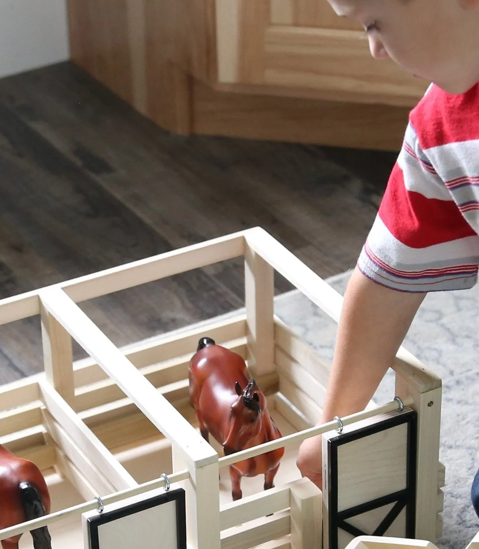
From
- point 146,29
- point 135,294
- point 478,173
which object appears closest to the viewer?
point 478,173

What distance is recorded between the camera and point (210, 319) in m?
1.71

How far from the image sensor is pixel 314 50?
1.92 m

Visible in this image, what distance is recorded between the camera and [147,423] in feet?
4.66

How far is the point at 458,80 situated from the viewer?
1.00m

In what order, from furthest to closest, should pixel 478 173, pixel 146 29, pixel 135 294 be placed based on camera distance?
pixel 146 29, pixel 135 294, pixel 478 173

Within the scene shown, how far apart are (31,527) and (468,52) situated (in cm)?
47

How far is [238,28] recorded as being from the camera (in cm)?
194

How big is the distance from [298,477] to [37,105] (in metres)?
1.05

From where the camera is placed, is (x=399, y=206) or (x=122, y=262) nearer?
(x=399, y=206)

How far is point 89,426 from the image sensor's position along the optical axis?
4.56ft

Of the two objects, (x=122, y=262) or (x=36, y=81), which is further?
(x=36, y=81)

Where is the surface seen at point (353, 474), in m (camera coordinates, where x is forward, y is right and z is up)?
(1.19, 0.09, -0.17)

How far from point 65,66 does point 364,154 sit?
1.84 ft

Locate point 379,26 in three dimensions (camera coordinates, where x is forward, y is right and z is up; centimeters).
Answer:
(96, 9, 16)

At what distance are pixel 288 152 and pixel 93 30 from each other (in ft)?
1.34

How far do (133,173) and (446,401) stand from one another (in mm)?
698

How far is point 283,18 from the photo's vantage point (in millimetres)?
1926

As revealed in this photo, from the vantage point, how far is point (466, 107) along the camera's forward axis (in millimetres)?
1073

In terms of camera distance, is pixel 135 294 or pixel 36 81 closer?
pixel 135 294

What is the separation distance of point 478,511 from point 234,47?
2.78 feet

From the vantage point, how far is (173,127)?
2.15 metres

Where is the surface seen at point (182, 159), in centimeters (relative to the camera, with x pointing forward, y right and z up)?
(209, -8, 16)
